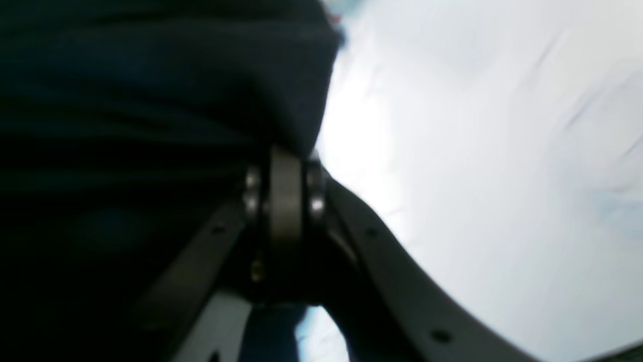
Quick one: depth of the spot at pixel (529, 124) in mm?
Maybe 394 millimeters.

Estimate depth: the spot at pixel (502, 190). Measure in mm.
Roughly 378 millimeters.

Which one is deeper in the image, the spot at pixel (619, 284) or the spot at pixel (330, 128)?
The more distant is the spot at pixel (619, 284).

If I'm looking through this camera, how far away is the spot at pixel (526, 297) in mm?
That's 372 millimeters.

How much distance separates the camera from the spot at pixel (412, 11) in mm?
The camera is 376 millimeters from the spot at pixel (412, 11).

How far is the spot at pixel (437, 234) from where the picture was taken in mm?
Approximately 352 millimeters.

